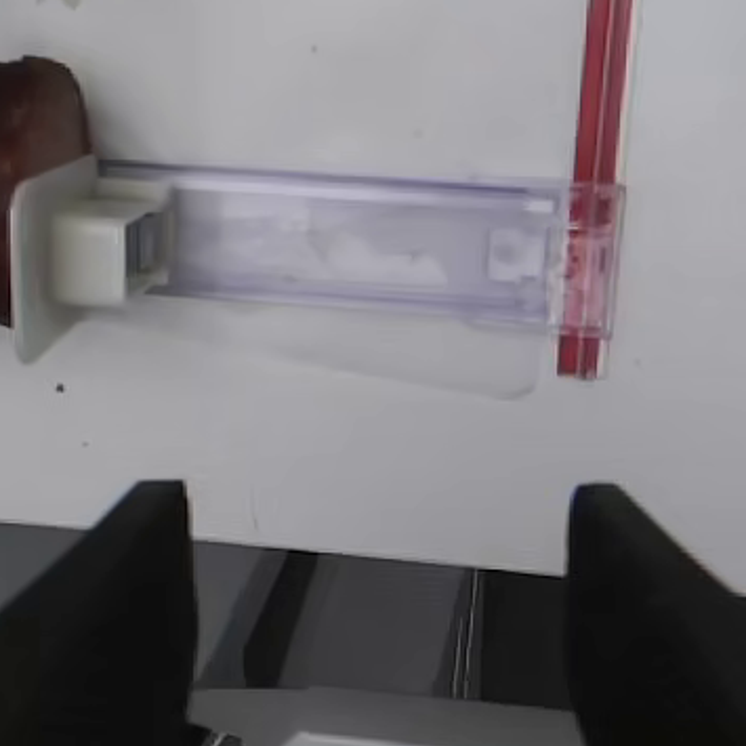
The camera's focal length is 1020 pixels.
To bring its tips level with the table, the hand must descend one hundred forty-six millimetres.
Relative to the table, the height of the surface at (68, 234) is forty-six millimetres.
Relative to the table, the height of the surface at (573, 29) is zero millimetres.
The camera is two hundred fifty-three millimetres above the table.
